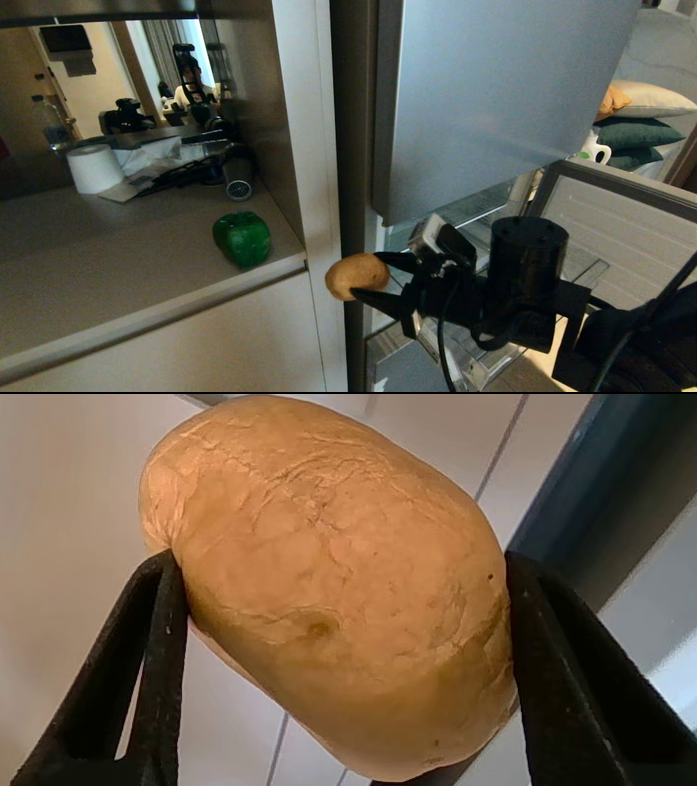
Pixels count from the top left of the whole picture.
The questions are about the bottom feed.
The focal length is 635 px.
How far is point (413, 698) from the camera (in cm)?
10.4
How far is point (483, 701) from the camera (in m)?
0.11
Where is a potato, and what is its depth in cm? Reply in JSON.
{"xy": [331, 579], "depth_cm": 10.2}
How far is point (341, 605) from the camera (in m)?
0.10
